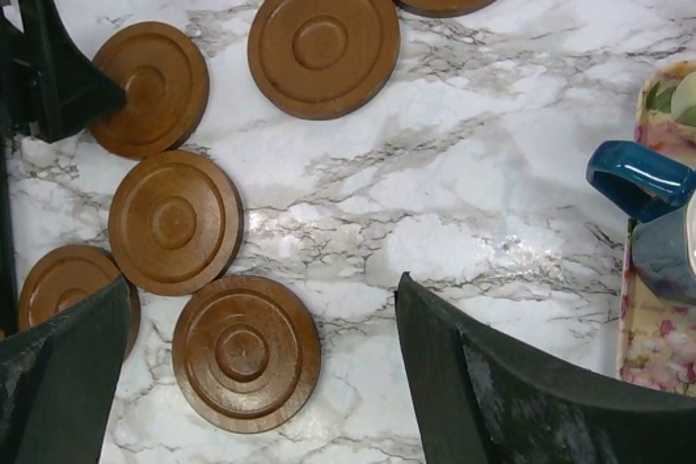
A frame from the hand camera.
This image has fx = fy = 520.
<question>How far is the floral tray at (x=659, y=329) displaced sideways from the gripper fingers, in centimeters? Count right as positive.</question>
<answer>22.4</answer>
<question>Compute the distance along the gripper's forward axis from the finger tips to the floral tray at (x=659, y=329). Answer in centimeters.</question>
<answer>6.1</answer>
